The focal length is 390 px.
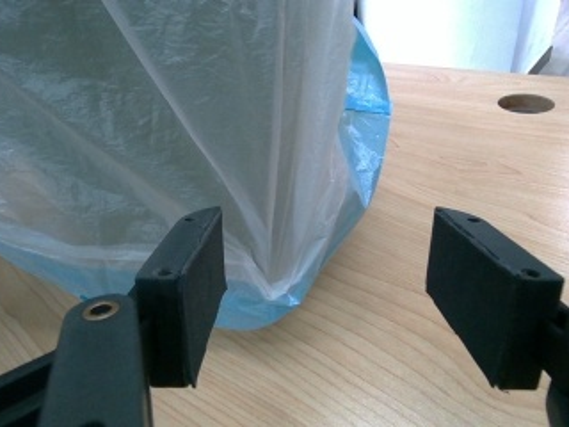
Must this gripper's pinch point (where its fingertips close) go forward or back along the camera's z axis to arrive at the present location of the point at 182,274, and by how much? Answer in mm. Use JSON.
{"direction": "back", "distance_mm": 41}

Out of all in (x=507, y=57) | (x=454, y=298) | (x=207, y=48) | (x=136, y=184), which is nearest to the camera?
(x=454, y=298)

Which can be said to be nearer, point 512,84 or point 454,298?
point 454,298

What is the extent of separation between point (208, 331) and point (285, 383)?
112 millimetres

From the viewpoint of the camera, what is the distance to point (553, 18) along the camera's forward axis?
6.181ft

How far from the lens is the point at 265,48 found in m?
0.116

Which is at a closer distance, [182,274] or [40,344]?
[182,274]

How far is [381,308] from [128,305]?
0.168 m

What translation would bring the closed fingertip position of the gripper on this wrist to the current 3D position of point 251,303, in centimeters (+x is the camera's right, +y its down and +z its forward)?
(-2.6, 3.5, 6.6)

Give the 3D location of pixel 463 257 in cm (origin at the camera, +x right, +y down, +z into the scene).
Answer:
(4.1, 1.0, 8.7)

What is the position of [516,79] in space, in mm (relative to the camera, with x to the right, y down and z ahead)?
(263, -152, 430)

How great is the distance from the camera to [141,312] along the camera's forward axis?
0.071 metres

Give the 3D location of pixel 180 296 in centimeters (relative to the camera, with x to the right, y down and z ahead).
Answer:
(-1.9, 1.5, 7.0)

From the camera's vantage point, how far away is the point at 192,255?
0.078 m

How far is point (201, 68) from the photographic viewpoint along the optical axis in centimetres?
12.5

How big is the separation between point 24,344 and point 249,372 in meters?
0.140

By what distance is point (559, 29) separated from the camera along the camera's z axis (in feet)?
7.916

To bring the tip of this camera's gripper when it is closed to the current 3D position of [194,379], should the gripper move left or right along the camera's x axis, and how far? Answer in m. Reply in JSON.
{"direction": "left", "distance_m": 0.029}

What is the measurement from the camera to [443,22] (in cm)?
162.3

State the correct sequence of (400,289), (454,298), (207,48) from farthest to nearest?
1. (400,289)
2. (207,48)
3. (454,298)

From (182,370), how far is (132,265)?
114 millimetres

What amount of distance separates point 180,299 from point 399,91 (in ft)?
1.425

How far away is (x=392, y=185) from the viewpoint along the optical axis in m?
0.300

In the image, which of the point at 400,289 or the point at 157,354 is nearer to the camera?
the point at 157,354

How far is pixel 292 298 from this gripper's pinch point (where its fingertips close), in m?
0.075

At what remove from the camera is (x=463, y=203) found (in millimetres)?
270

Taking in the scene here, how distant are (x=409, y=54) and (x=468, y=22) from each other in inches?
11.05
